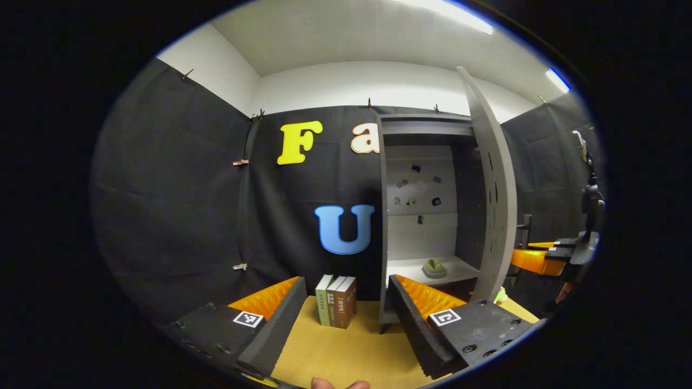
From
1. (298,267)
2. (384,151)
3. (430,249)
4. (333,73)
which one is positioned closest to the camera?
(384,151)

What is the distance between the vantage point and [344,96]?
1015 millimetres

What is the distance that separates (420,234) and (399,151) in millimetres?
473

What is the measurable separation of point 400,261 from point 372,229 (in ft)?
0.879

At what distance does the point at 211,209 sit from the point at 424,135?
1021 mm

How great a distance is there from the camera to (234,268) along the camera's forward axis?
0.746 meters

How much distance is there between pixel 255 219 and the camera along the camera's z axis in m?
0.908

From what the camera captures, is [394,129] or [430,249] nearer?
[394,129]

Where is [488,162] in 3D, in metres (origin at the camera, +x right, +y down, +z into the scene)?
(0.467, -0.126, 0.406)

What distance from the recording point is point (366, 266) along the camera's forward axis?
89.3 centimetres

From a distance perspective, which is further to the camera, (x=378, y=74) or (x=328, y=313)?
(x=378, y=74)

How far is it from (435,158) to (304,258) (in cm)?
93.9

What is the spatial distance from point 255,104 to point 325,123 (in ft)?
2.410

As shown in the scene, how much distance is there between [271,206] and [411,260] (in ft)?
2.599

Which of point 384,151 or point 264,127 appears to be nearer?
point 384,151

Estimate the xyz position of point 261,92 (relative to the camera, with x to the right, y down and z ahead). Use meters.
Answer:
(-0.724, -1.047, 1.127)

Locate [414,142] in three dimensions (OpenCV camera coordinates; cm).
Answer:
(31.0, -27.5, 68.6)

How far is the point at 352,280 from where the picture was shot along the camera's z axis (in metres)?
0.657

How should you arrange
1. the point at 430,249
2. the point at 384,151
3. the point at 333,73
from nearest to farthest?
the point at 384,151, the point at 430,249, the point at 333,73

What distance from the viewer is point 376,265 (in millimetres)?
885

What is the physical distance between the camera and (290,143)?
970mm

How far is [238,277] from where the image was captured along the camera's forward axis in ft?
2.471

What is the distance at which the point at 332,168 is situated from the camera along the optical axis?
37.55 inches
